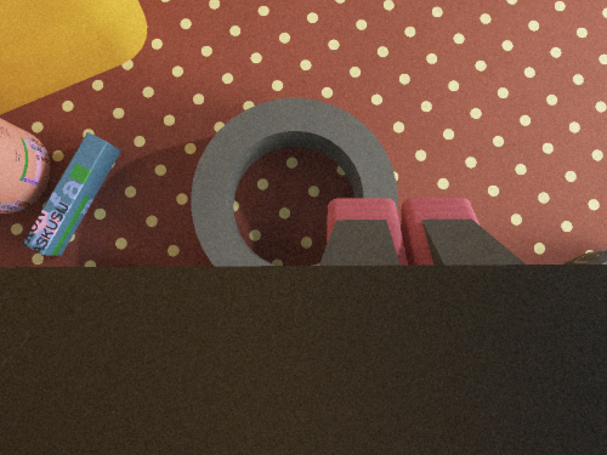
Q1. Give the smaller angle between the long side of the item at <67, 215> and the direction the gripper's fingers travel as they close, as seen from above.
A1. About 63°

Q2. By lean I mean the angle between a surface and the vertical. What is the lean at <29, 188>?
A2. About 0°

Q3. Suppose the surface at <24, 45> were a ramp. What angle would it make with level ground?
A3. About 90°

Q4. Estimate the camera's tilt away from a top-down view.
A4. About 3°

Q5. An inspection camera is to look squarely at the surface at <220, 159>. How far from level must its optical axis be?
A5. About 90°

